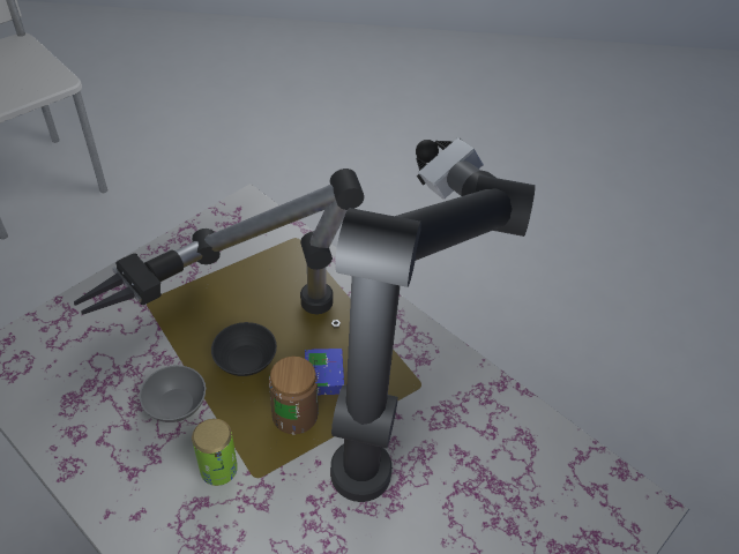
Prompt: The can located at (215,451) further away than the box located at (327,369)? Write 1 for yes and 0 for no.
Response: 0

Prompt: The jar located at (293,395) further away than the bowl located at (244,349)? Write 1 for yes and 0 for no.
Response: 0

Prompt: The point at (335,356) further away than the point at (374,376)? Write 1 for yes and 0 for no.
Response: 1

